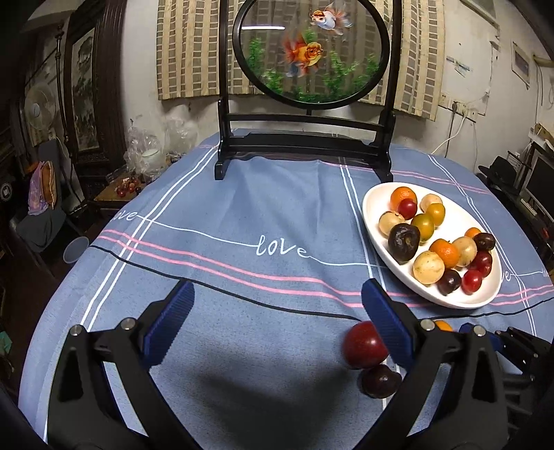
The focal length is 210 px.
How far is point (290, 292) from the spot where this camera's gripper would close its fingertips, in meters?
0.08

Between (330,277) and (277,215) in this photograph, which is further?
(277,215)

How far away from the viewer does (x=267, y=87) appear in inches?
13.70

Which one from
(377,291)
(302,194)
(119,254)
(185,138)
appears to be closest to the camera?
(377,291)

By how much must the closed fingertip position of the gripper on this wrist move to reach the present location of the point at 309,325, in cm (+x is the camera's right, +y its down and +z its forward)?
(2.9, 6.1, 4.3)

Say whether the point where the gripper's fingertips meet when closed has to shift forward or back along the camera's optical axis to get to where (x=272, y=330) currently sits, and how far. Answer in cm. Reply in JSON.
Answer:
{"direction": "forward", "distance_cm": 3.9}

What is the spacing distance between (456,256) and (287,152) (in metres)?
0.36

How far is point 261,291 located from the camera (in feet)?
0.66

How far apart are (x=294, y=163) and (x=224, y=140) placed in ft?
0.49

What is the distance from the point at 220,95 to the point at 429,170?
1.707 feet

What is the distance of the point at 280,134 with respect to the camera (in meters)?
0.41

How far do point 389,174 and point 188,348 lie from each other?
432mm

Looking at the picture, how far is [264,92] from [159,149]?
103.8 cm

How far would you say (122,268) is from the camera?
20.0 cm

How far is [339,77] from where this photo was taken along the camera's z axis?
12.89 inches

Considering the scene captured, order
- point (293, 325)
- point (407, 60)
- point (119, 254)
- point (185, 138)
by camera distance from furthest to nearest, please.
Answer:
point (185, 138) > point (407, 60) > point (119, 254) > point (293, 325)

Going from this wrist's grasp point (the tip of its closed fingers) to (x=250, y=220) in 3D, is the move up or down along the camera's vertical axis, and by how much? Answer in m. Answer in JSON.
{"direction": "up", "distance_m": 0.033}

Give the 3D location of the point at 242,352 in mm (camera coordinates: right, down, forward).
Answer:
(-28, 110, 149)

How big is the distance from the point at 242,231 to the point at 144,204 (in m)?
0.17

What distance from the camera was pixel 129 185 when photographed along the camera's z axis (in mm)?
866

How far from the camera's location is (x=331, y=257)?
0.24m

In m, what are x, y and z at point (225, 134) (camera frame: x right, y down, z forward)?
(-0.105, -0.172, 0.399)

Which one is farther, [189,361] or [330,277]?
[330,277]

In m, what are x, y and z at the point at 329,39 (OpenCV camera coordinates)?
(0.096, -0.331, 0.278)

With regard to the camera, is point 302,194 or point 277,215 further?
point 302,194

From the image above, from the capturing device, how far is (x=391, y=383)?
0.353 ft

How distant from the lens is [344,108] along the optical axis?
0.91 meters
